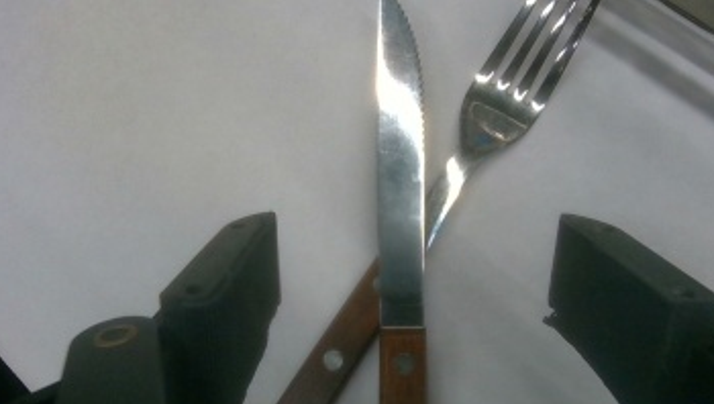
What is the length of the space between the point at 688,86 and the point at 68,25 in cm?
22.8

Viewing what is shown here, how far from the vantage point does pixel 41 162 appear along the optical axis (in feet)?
0.56

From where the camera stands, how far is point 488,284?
5.44 inches

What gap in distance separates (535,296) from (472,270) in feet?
0.07

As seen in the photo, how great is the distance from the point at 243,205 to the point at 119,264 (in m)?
0.05

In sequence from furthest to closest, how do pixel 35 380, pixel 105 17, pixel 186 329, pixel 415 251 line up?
pixel 105 17, pixel 35 380, pixel 415 251, pixel 186 329

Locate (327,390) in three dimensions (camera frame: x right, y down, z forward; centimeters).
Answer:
(-0.9, 5.6, 13.1)

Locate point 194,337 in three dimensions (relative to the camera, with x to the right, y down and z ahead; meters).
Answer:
(-0.024, 0.020, 0.067)

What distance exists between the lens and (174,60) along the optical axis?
0.17 meters

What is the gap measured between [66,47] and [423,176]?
0.15 meters

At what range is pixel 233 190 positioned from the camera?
15.8 centimetres

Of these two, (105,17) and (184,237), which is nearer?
(184,237)

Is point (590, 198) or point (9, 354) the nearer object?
point (590, 198)

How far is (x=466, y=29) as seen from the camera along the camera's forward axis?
15.5 cm

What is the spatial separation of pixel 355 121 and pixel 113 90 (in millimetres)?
96

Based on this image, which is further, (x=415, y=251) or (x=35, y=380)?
(x=35, y=380)

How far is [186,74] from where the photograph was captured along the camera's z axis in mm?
169

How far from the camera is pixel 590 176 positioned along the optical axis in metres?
0.14

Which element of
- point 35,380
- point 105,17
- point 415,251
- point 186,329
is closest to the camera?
point 186,329

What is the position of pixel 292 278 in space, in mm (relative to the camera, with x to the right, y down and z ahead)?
(-21, 26, 149)

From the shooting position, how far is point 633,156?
0.14 metres

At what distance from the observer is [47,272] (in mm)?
164

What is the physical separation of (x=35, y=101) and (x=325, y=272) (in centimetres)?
13.5
